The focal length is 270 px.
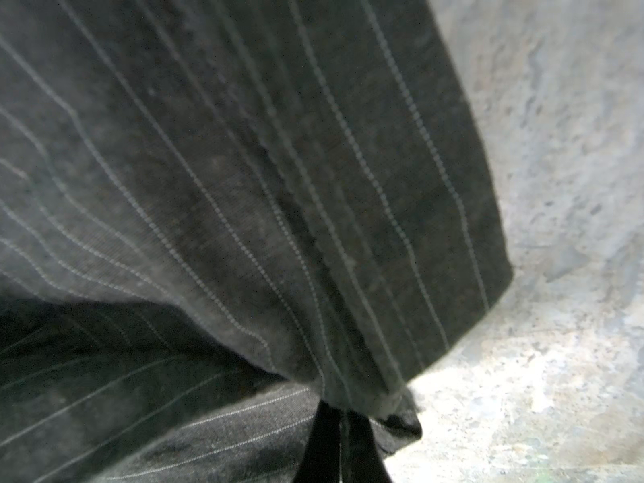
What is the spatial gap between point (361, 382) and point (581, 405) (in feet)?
0.256

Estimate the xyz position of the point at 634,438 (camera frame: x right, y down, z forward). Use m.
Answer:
(0.108, 0.064, 0.088)

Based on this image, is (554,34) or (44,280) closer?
(554,34)

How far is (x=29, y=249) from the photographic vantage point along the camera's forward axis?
70mm

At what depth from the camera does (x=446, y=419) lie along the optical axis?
9.8 cm

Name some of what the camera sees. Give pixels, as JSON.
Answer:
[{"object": "shirt", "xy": [234, 168]}]

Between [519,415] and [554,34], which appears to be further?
[519,415]

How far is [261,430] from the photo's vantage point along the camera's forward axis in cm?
11.1

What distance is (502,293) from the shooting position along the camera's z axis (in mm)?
65

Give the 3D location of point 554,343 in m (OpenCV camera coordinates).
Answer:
(0.066, 0.027, 0.074)

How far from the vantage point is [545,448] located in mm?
98

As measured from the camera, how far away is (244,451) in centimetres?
11.7

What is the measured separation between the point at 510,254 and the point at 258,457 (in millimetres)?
123

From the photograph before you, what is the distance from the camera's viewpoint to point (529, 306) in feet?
0.228

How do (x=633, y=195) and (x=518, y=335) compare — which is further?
(x=518, y=335)

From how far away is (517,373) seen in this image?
0.081 meters

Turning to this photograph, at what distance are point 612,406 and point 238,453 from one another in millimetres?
137
